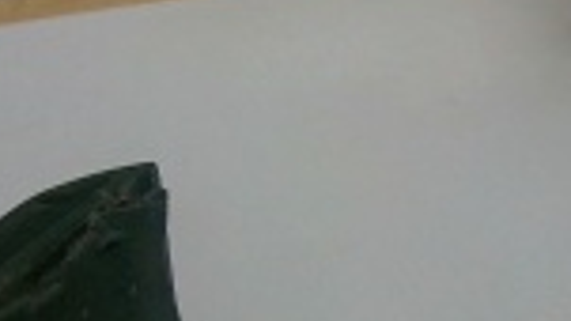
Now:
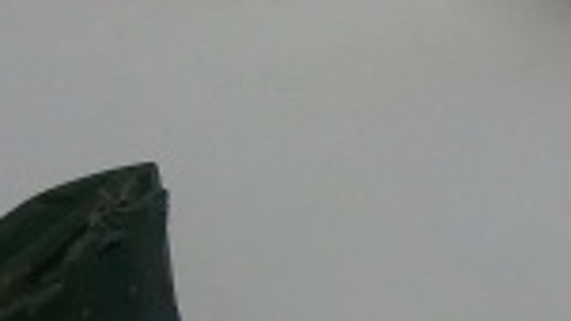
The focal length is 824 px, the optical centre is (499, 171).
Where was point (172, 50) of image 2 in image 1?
[188, 84]
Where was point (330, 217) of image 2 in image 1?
[345, 250]
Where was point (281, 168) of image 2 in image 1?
[297, 201]
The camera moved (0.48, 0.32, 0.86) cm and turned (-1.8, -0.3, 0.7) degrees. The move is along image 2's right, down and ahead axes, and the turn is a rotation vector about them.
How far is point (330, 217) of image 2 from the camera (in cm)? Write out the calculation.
In image 1: (345, 250)
Lens distortion: small
With the camera's turn undone = (345, 250) rotated by (1.8, 0.3, -0.7) degrees = (351, 226)
Parallax in x = 351 − 330 = 21 px
Pixels from centre = 351 − 499 = -148 px
Depth = (focal length × move right − pixels from centre × move ahead) ÷ parallax = (824 × 0.48 − (-148) × 0.86) ÷ 21 = (395.52 − (-127.28)) ÷ 21 = 522.8 ÷ 21 = 24.9 cm
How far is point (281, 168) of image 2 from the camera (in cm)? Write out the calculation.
In image 1: (297, 201)
Lens distortion: small
With the camera's turn undone = (297, 201) rotated by (1.8, 0.3, -0.7) degrees = (302, 178)
Parallax in x = 302 − 281 = 21 px
Pixels from centre = 302 − 499 = -197 px
Depth = (focal length × move right − pixels from centre × move ahead) ÷ parallax = (824 × 0.48 − (-197) × 0.86) ÷ 21 = (395.52 − (-169.42)) ÷ 21 = 564.94 ÷ 21 = 26.9 cm
